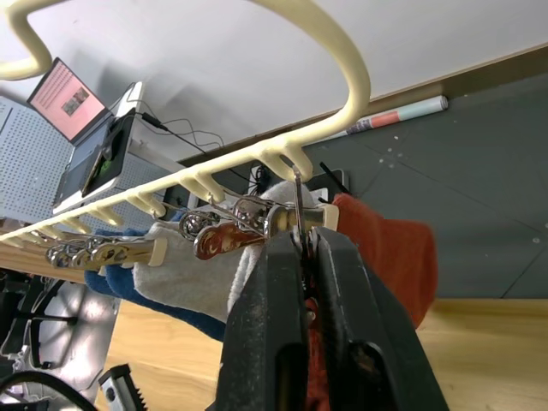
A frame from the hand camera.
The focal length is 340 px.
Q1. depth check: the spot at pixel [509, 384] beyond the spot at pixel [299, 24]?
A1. Yes.

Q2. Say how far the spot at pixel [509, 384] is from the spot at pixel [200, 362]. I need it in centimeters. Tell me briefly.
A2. Best guess: 34.3 centimetres.

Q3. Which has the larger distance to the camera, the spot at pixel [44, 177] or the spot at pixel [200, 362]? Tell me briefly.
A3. Farther: the spot at pixel [44, 177]

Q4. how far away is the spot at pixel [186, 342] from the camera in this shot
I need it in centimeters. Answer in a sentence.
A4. I'd say 46.7 centimetres.

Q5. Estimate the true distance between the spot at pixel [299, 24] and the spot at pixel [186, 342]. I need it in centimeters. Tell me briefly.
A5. About 47.0 centimetres, straight-line.

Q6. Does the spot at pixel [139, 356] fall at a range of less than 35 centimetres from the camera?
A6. No.

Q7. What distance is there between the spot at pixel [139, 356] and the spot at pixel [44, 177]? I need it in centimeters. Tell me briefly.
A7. Estimated: 122.0 centimetres.

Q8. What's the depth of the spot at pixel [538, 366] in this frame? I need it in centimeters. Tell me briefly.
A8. Approximately 23.3 centimetres.

